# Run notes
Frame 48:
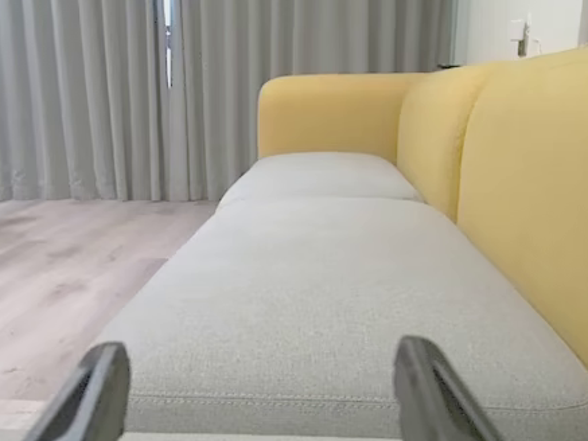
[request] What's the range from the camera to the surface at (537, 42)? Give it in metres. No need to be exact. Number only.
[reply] 2.1
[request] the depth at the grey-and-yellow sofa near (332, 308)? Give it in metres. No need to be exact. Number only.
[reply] 0.8
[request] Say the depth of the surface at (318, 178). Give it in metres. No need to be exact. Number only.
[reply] 2.0
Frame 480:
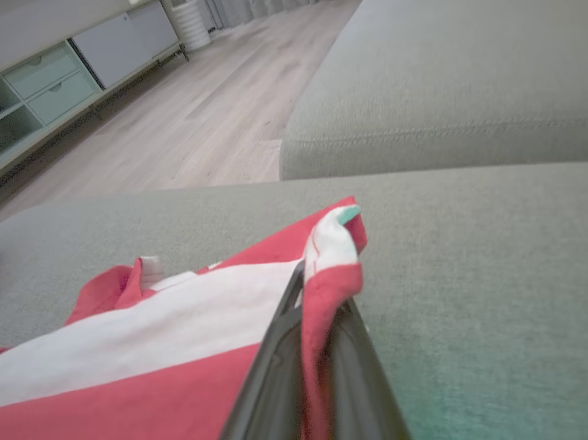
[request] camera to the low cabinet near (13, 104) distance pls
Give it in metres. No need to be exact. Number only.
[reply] 1.7
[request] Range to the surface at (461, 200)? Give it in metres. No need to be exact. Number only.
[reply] 0.2
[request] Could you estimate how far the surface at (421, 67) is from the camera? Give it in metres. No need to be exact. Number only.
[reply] 0.4
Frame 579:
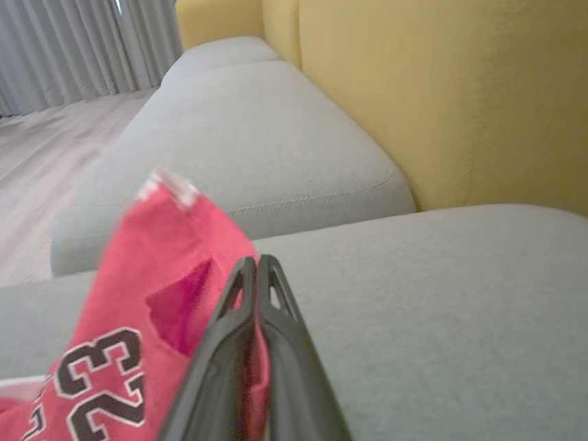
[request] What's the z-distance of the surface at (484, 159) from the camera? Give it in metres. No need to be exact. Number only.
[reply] 0.4
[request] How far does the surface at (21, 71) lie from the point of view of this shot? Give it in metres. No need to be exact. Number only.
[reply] 2.9
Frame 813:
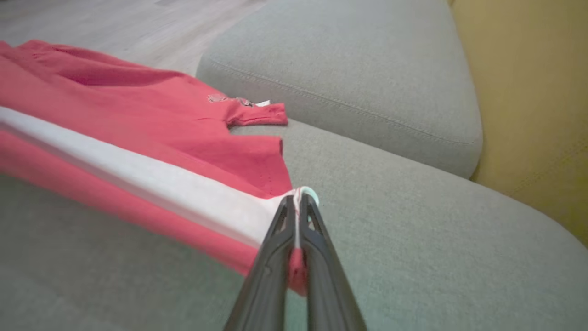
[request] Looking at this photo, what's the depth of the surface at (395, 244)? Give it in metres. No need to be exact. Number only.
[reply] 0.2
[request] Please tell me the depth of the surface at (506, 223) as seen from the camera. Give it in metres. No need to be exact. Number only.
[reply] 0.2
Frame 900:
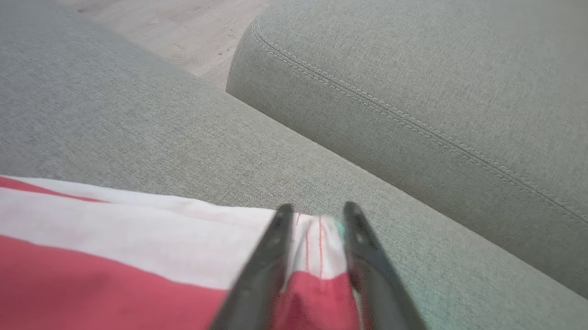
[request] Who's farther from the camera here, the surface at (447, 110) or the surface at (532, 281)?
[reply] surface at (447, 110)
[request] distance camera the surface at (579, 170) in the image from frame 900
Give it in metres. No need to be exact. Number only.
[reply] 0.2
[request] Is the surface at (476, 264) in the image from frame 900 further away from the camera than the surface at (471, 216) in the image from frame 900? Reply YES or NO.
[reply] NO.
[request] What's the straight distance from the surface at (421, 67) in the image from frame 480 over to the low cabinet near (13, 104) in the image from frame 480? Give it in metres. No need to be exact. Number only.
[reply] 2.1
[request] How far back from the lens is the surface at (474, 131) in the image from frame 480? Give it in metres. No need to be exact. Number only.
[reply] 0.3
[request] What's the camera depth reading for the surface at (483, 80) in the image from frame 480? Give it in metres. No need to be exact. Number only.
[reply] 0.4
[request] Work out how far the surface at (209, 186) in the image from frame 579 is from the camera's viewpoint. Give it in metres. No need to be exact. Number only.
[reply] 0.5
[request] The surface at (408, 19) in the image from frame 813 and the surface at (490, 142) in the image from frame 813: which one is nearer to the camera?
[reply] surface at (490, 142) in the image from frame 813
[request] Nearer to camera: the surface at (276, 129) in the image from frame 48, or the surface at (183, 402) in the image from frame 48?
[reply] surface at (183, 402) in the image from frame 48
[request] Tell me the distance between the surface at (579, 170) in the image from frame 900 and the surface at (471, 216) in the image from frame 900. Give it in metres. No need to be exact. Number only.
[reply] 0.1
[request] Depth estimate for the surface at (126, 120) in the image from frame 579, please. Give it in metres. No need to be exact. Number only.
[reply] 2.2
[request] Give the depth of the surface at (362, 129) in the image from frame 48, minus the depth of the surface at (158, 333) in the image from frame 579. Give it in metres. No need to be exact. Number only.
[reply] 2.7
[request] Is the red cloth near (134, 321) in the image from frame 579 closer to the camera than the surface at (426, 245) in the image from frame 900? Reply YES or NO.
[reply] YES.
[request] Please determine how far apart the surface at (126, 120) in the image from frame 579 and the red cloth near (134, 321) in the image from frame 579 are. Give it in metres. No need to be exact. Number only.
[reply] 2.5
